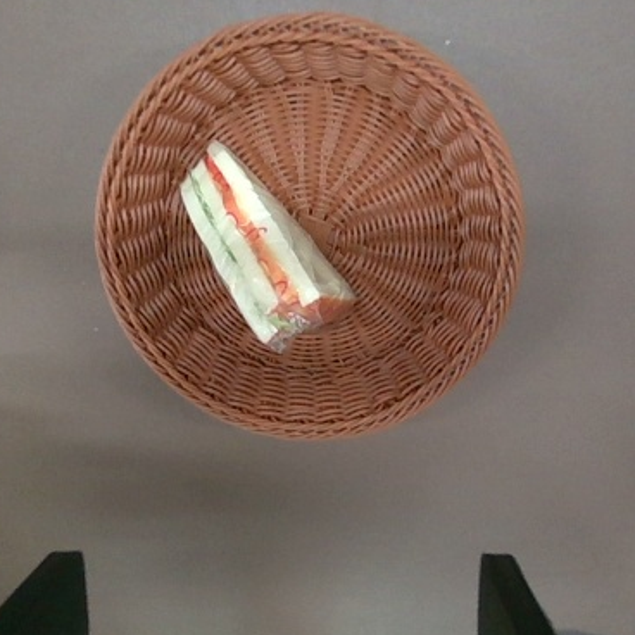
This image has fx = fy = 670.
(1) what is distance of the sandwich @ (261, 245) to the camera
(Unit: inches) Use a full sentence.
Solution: Along the camera's viewing axis, the sandwich @ (261, 245) is 16.4in out.
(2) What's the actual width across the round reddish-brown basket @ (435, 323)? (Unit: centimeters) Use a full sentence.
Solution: In reality, the round reddish-brown basket @ (435, 323) is 29.0cm wide.
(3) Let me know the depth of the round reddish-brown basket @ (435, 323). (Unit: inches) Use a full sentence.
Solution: The distance between the lens and the round reddish-brown basket @ (435, 323) is 20.2in.
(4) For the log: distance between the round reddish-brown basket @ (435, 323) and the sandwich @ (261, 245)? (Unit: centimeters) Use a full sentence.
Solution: From the round reddish-brown basket @ (435, 323) to the sandwich @ (261, 245) it is 16.2cm.
